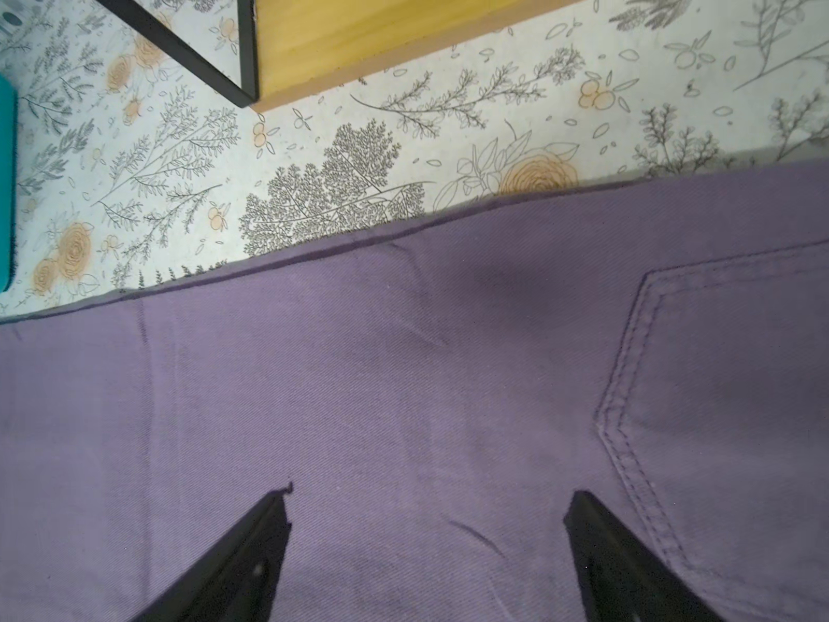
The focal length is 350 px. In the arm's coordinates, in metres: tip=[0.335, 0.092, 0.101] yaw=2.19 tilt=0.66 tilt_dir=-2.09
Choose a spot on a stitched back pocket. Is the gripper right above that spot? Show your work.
Stitched back pocket: pixel (770, 403)
Spot straight below the gripper: (482, 441)
Offset right in the picture ~ 0.118 m
Offset up in the picture ~ 0.023 m
Picture right, in the arm's axes = (cos(yaw), sin(yaw)) = (cos(2.19), sin(2.19)) = (-0.580, 0.814)
Picture up, in the arm's axes = (-sin(yaw), cos(yaw)) = (-0.814, -0.580)
Move = offset right * picture right + offset up * picture up = 0.118 * (-0.580, 0.814) + 0.023 * (-0.814, -0.580) = (-0.087, 0.083) m
Target = tip + move = (0.335, 0.092) + (-0.087, 0.083) = (0.248, 0.175) m
Length of the move = sqrt((-0.087)**2 + 0.083**2) = 0.120 m
Lined up (within 0.02 m)? 0.120 >= 0.02, so no
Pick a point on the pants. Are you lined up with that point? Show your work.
Pants: pixel (365, 377)
Spot straight below the gripper: (482, 441)
Offset right in the picture ~ -0.067 m
Offset up in the picture ~ 0.028 m
Picture right, in the arm's axes = (cos(yaw), sin(yaw)) = (cos(2.19), sin(2.19)) = (-0.580, 0.814)
Picture up, in the arm's axes = (-sin(yaw), cos(yaw)) = (-0.814, -0.580)
Move = offset right * picture right + offset up * picture up = -0.067 * (-0.580, 0.814) + 0.028 * (-0.814, -0.580) = (0.016, -0.071) m
Target = tip + move = (0.335, 0.092) + (0.016, -0.071) = (0.351, 0.021) m
Length of the move = sqrt(0.016**2 + (-0.071)**2) = 0.073 m
Lined up (within 0.02 m)? 0.073 >= 0.02, so no
